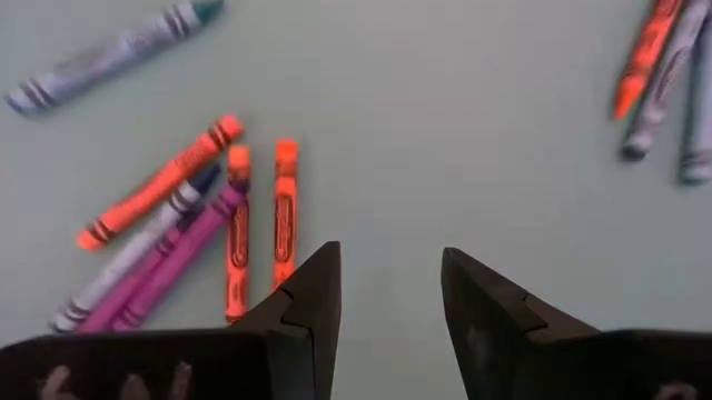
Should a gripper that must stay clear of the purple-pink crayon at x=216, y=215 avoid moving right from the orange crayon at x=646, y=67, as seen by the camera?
no
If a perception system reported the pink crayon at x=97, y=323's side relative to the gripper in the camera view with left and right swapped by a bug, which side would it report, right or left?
right
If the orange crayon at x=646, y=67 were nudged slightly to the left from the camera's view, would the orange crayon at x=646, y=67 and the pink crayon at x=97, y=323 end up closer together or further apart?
closer together
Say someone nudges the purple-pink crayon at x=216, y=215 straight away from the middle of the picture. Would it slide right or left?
left
